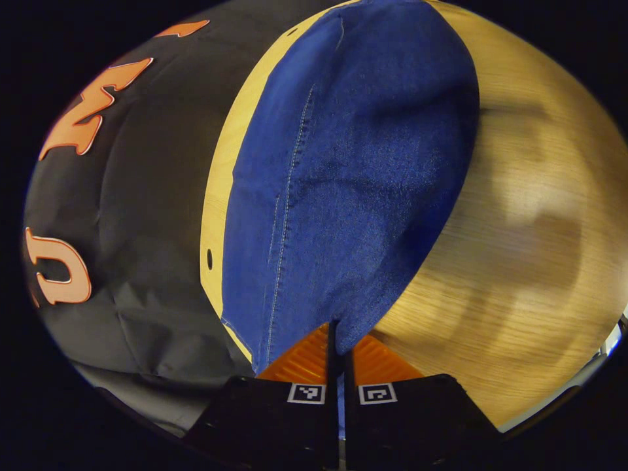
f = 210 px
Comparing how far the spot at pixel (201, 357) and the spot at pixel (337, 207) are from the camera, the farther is the spot at pixel (201, 357).
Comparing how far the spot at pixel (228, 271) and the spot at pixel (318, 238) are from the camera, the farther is the spot at pixel (228, 271).
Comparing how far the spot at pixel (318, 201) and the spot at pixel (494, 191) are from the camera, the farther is the spot at pixel (318, 201).
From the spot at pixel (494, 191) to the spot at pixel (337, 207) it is 0.115 metres.
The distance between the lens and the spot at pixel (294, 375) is 0.076 metres.
